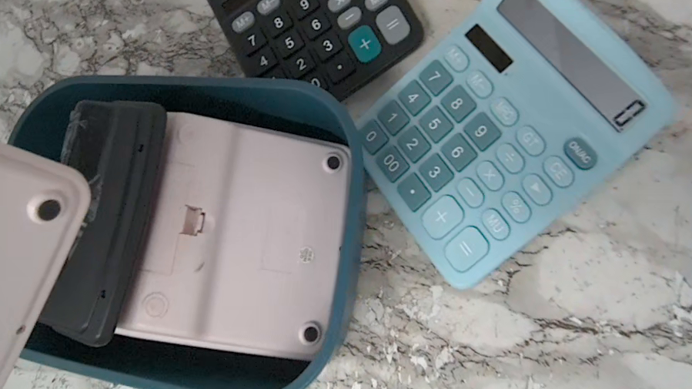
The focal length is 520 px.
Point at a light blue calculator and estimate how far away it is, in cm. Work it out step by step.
Location: (530, 104)
Endpoints: (433, 48), (575, 204)
Size in the image = sqrt((575 - 433)^2 + (204 - 48)^2) = 211 px
True size: about 11.7 cm
Distance from the camera = focal length * true size / size in the image = 520 * 11.7 / 211 = 28.8 cm
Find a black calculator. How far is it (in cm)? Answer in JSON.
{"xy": [309, 5], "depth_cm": 35.2}
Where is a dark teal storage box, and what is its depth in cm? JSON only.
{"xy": [228, 380], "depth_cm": 26.8}
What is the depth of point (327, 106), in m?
0.28
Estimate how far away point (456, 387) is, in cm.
28.6
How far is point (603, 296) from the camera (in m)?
0.28
